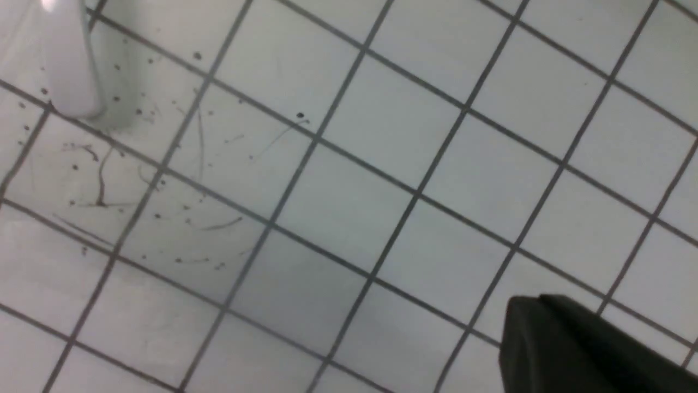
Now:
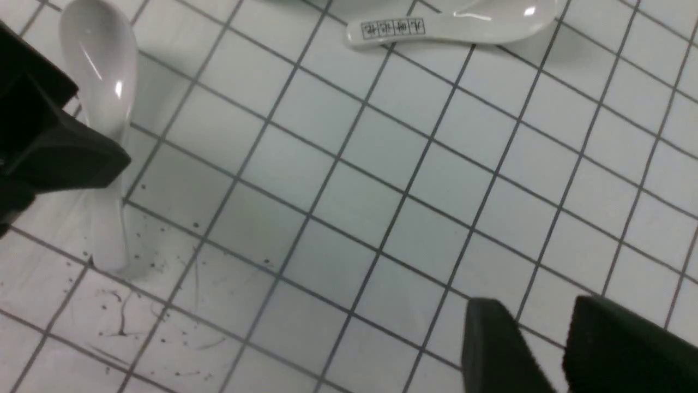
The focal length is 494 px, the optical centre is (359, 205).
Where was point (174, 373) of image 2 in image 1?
[174, 259]
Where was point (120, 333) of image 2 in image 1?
[98, 203]
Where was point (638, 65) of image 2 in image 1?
out of view
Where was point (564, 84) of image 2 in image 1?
out of view
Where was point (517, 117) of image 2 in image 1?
out of view
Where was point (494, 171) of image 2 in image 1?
out of view
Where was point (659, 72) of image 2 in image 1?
out of view
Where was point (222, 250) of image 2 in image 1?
[235, 95]
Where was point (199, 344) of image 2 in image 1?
[206, 224]
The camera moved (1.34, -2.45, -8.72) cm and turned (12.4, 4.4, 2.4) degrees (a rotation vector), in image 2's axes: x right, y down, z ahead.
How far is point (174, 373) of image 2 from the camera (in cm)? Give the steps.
Match in image 1: (174, 259)
Lens distortion: small
Without the rotation = (174, 259) rotated by (-12.4, -4.4, -2.4) degrees = (123, 385)
Disparity in x = 123 − 174 = -51 px
Pixels from centre = 123 − 359 = -236 px
Depth = (focal length × move right − pixels from centre × move ahead) / disparity = (494 × 1.34 − (-236) × (-8.72)) / (-51) = (661.96 − 2057.92) / (-51) = -1395.96 / (-51) = 27.4 cm
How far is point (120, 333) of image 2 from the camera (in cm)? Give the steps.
Match in image 1: (98, 203)
Lens distortion: small
Without the rotation = (98, 203) rotated by (-12.4, -4.4, -2.4) degrees = (42, 327)
Disparity in x = 42 − 120 = -78 px
Pixels from centre = 42 − 359 = -317 px
Depth = (focal length × move right − pixels from centre × move ahead) / disparity = (494 × 1.34 − (-317) × (-8.72)) / (-78) = (661.96 − 2764.24) / (-78) = -2102.28 / (-78) = 27.0 cm
